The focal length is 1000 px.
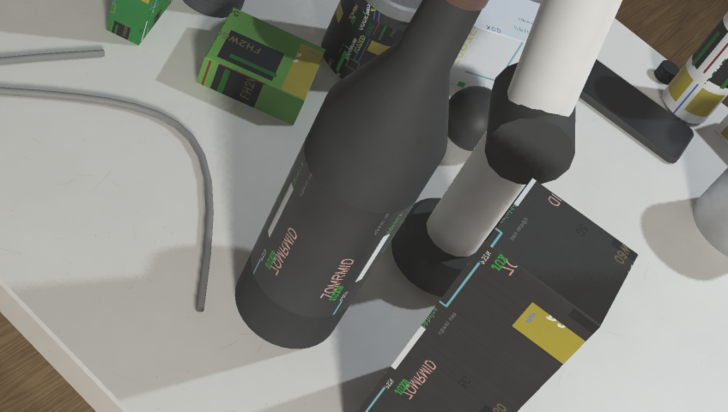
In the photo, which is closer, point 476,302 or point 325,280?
point 476,302

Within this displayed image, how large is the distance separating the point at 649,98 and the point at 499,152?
0.437 meters

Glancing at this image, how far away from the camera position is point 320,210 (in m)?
0.581

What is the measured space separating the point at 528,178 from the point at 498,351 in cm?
15.8

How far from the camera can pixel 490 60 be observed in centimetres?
91.2

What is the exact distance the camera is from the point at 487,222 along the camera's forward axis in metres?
0.715

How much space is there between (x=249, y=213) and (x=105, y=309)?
0.141m

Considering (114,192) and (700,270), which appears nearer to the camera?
(114,192)

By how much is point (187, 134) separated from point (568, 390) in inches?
13.63

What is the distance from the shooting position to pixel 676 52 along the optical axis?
9.801ft

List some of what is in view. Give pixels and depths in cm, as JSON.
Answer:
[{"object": "box", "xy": [261, 66], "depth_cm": 80.5}, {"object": "cap", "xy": [666, 71], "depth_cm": 106.4}]

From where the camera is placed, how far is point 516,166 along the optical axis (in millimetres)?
658

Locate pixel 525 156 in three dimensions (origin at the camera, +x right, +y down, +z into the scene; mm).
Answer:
(105, -32, 650)

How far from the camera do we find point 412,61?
1.710ft

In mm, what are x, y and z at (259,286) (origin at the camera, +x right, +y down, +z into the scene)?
(-68, 52, 650)

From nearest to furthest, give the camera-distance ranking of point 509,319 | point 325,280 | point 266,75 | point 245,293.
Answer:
point 509,319, point 325,280, point 245,293, point 266,75

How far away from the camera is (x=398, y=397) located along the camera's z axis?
60.8 centimetres

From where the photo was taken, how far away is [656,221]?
3.003ft
